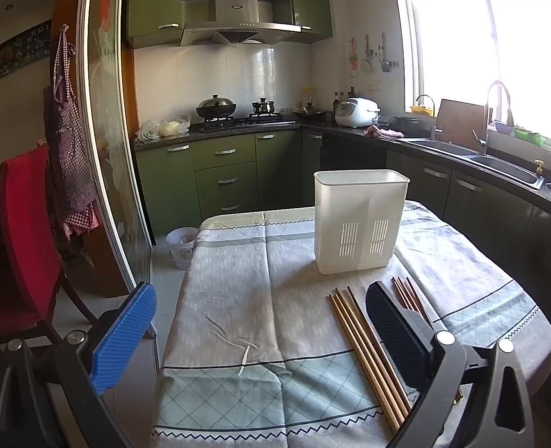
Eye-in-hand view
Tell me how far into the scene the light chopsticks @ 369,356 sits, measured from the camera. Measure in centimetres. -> 26cm
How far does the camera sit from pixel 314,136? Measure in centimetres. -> 177cm
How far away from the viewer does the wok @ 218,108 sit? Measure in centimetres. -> 173cm
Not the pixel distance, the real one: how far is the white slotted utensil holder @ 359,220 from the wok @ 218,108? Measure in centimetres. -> 170cm
